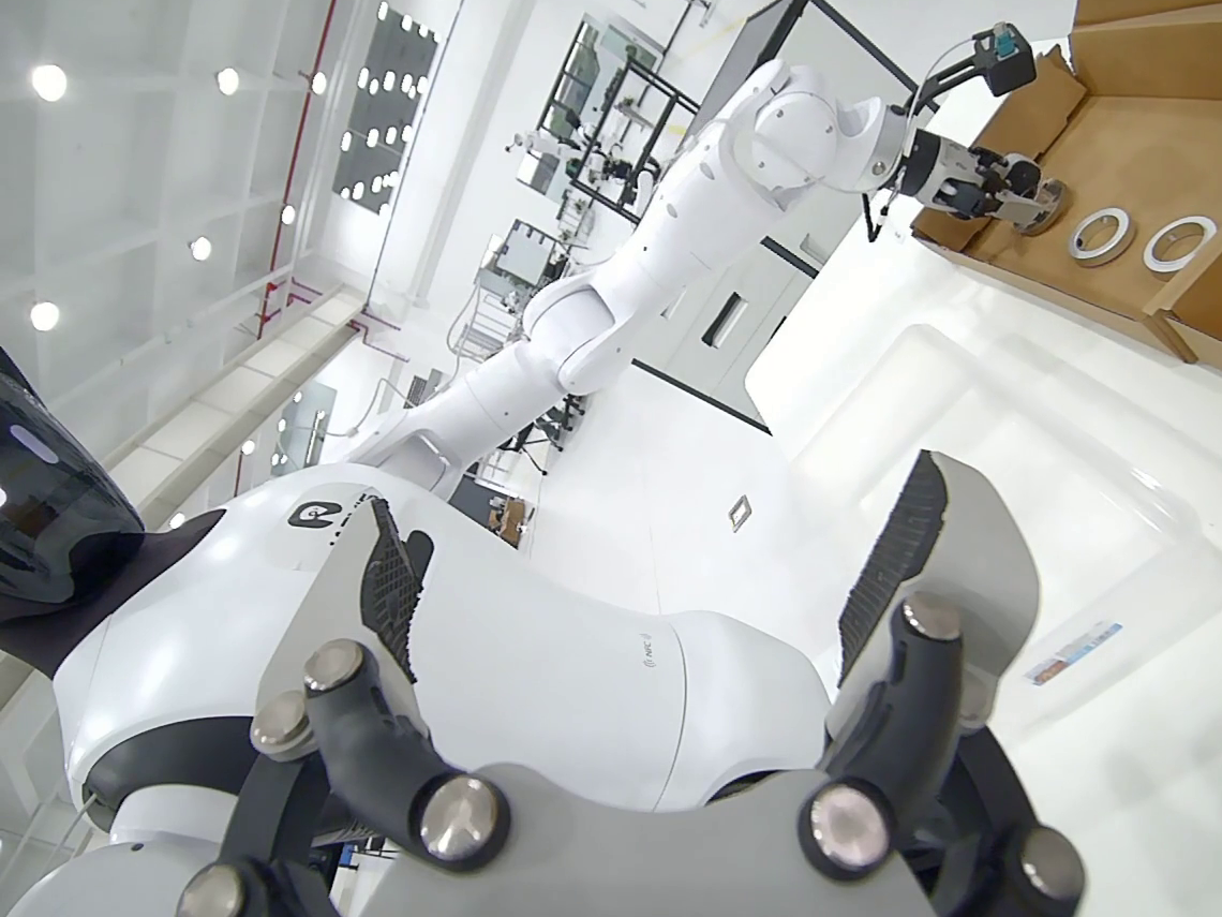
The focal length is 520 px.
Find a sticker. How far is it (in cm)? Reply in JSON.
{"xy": [1084, 645], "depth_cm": 33.2}
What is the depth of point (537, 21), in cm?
413.1
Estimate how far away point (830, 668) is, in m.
0.945
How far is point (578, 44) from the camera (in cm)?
417.9
